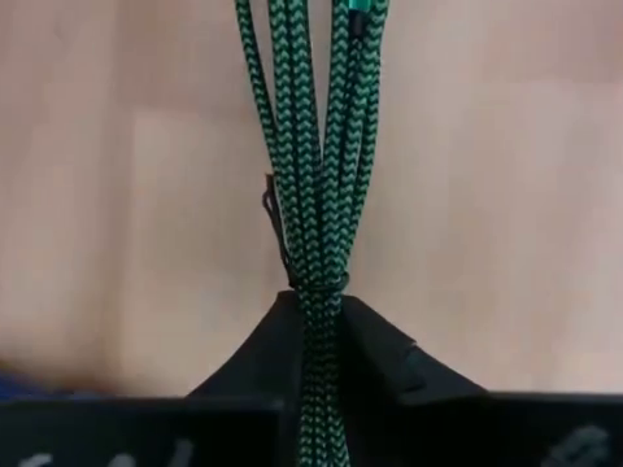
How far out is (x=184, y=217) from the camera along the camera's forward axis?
0.394 feet

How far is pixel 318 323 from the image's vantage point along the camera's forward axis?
0.096 m

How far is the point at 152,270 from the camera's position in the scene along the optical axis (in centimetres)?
12.2

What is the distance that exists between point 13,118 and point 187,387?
0.095 meters

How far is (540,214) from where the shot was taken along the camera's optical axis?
4.99 inches

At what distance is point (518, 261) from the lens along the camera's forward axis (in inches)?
5.07

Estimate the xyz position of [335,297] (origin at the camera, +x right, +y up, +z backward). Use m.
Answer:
(0.005, -0.015, -0.098)

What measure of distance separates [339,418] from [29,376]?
101 millimetres

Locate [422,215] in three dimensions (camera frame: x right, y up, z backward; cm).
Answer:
(3.2, 0.5, -12.4)

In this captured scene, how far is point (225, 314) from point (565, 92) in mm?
116

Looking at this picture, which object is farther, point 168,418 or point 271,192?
point 271,192

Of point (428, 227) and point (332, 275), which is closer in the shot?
point (332, 275)

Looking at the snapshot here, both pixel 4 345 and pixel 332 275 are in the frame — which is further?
pixel 4 345

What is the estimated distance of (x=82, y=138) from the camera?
0.114 m

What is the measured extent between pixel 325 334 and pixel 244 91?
69 millimetres

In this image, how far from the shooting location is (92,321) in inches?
4.87

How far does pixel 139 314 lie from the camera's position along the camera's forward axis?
0.407 ft
